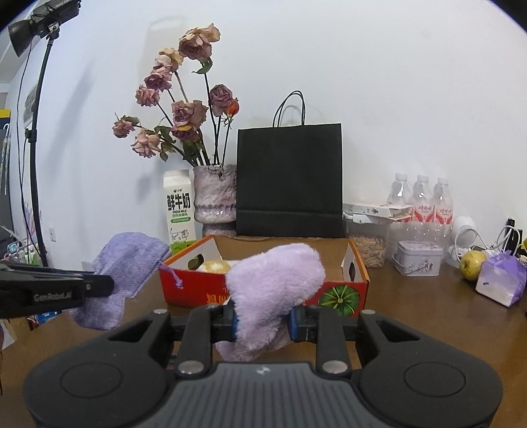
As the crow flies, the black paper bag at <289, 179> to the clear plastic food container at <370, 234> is 8.8 inches.
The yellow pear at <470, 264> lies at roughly 15.4 inches from the camera.
